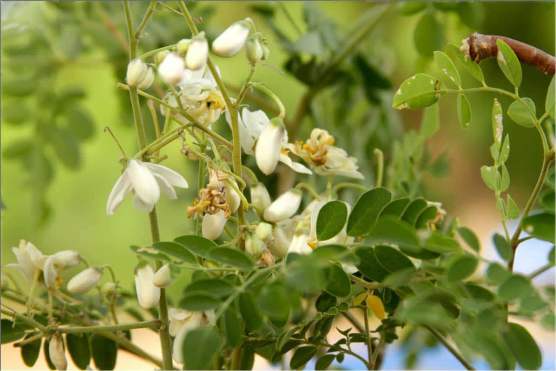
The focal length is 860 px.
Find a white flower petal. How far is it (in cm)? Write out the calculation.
Location: (143, 182)
Edge pixels: (130, 160), (155, 203)
Size in pixels = √((155 - 130)² + (203 - 160)²) = 50 px
True size ≈ 1.3 cm
Depth = focal length × true size / size in pixels = 860 × 1.3 / 50 = 22.4 cm
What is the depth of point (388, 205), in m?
0.222
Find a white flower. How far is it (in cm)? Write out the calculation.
Location: (253, 133)
Edge pixels: (227, 111), (310, 173)
Size in pixels = √((310 - 227)² + (173 - 111)²) = 104 px
True size ≈ 2.9 cm
Depth = focal length × true size / size in pixels = 860 × 2.9 / 104 = 24.0 cm
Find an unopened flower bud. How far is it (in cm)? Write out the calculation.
Location: (269, 146)
Edge pixels: (263, 172), (277, 117)
Size in pixels = √((277 - 263)² + (172 - 117)²) = 57 px
True size ≈ 1.5 cm
Depth = focal length × true size / size in pixels = 860 × 1.5 / 57 = 22.6 cm
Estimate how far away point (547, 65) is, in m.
0.236
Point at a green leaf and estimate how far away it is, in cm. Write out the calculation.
Location: (497, 124)
Edge pixels: (495, 98), (497, 161)
Size in pixels = √((497 - 495)² + (161 - 98)²) = 63 px
True size ≈ 1.7 cm
Depth = focal length × true size / size in pixels = 860 × 1.7 / 63 = 23.2 cm
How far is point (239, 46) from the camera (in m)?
0.220
